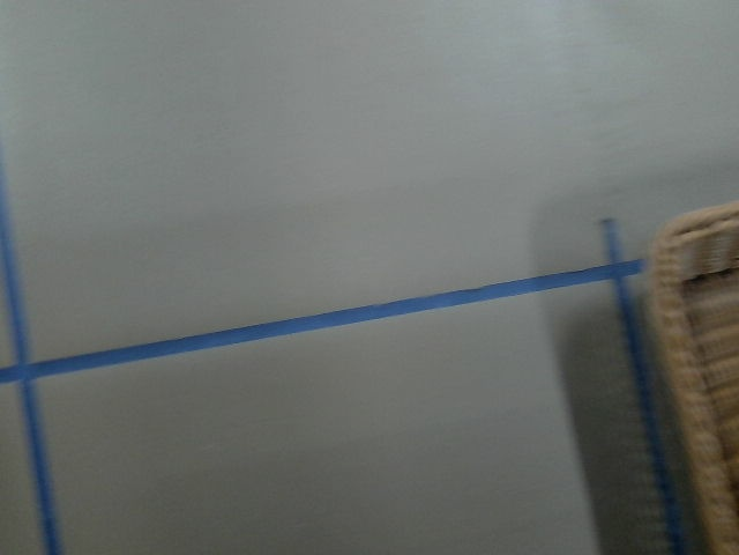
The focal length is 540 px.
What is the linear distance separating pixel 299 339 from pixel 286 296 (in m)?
0.03

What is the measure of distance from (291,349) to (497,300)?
14.2 centimetres

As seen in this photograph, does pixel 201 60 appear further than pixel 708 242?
Yes

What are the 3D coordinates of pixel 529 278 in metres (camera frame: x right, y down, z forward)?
(0.108, -0.002, 0.364)

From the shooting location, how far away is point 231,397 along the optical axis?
0.35m

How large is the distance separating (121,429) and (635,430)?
0.34m

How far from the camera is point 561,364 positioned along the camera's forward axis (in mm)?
358

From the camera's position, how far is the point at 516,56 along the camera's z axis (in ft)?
1.25

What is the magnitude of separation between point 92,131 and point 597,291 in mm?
356

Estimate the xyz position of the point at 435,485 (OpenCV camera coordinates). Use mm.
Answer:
(43, 135, 355)

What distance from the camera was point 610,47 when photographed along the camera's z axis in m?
0.39

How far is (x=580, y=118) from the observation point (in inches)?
14.93

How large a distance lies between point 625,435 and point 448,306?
5.64 inches

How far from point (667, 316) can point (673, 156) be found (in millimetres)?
142

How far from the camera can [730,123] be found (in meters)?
0.39

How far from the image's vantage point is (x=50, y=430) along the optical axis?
13.54 inches

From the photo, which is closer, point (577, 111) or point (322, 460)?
point (322, 460)

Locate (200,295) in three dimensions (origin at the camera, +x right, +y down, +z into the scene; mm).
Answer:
(-112, 10, 356)

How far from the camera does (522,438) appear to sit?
13.97 inches

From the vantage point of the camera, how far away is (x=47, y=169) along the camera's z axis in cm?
35.6

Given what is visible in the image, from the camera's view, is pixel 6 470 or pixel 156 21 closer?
pixel 6 470
